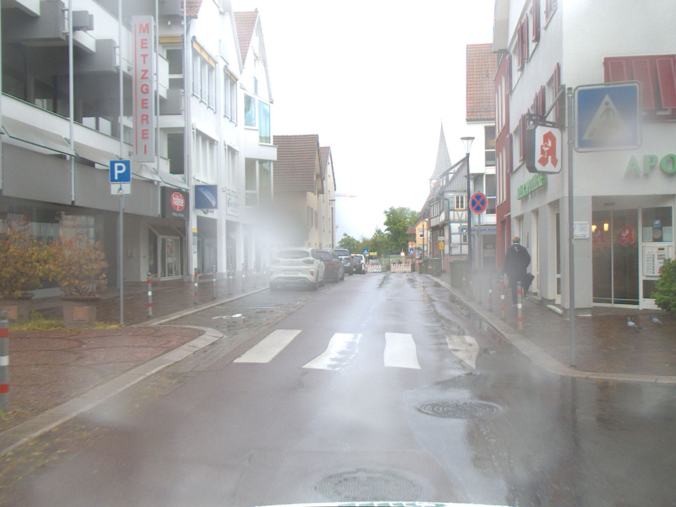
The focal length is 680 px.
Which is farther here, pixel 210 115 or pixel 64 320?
pixel 210 115

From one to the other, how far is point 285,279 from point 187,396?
1741 centimetres

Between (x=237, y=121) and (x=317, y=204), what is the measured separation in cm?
2629

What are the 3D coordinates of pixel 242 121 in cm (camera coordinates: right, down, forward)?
(-537, -707, 3847)

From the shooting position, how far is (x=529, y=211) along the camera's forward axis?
19590 mm

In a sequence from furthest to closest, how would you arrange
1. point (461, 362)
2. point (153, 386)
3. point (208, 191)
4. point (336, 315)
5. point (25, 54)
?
point (208, 191) > point (336, 315) > point (461, 362) > point (153, 386) > point (25, 54)

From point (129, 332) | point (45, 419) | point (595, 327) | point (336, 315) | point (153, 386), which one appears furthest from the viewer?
point (336, 315)

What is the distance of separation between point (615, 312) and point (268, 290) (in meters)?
13.6

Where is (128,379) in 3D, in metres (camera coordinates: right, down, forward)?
(-2.40, 1.37, 7.91)

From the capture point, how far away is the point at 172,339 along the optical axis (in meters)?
11.4

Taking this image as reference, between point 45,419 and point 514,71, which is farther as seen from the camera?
point 514,71

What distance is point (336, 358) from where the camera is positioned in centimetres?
976

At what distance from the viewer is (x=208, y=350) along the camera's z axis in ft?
34.1

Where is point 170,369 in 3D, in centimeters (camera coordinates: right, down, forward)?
(-214, 142, 879)

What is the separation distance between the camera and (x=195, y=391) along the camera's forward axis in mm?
7397

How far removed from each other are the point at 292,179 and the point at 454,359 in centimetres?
4719

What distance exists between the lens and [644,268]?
14.5m

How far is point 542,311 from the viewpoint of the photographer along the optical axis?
15.6m

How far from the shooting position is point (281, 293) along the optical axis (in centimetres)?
2365

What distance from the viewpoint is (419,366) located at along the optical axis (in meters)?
9.07

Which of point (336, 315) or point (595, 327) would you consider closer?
point (595, 327)

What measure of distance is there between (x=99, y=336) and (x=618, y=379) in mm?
8753

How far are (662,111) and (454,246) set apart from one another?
4422 cm
